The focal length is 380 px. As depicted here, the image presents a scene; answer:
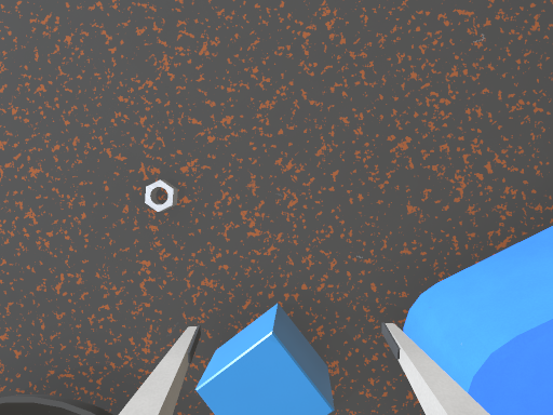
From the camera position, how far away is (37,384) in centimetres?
23.5

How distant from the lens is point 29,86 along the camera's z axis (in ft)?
0.750

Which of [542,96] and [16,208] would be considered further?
[16,208]

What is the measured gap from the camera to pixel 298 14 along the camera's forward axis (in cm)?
21.8

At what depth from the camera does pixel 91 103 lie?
0.744 ft

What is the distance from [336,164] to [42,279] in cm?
19.0

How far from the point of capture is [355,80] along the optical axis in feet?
0.713

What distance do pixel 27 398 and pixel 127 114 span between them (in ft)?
0.519

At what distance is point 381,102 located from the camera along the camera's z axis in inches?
8.54

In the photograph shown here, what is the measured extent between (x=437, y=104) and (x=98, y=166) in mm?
200

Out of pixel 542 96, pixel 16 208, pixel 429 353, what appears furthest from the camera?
pixel 16 208

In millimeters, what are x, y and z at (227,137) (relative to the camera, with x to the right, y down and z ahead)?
(-29, -41, 223)

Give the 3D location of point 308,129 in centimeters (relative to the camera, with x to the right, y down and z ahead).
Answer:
(1.8, -4.5, 22.0)

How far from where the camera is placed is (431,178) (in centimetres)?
21.7

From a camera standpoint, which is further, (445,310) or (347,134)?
(347,134)

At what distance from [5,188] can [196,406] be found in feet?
0.575

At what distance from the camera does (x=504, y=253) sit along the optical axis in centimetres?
21.1
